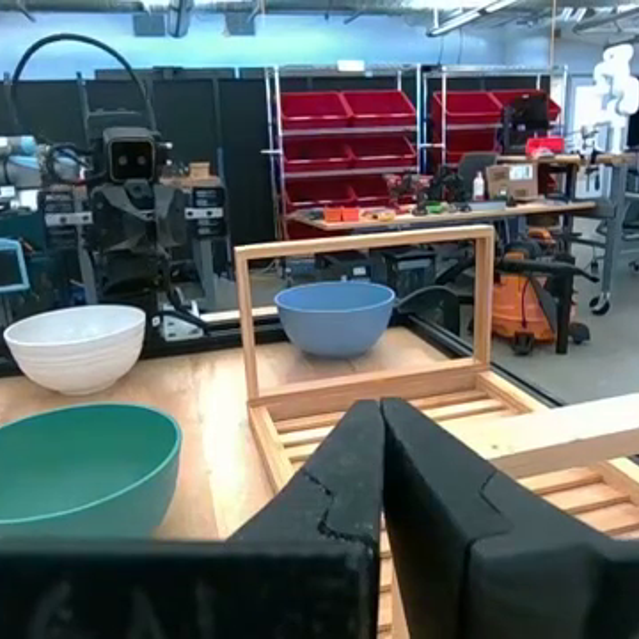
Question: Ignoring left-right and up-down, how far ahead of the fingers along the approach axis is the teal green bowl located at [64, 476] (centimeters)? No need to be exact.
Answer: Around 26 cm.

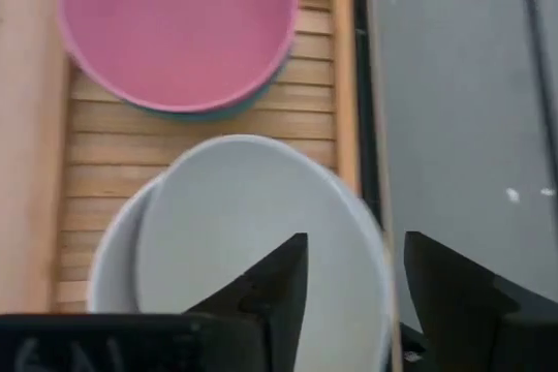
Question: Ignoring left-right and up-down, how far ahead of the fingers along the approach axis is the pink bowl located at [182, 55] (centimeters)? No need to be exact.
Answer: Around 17 cm.

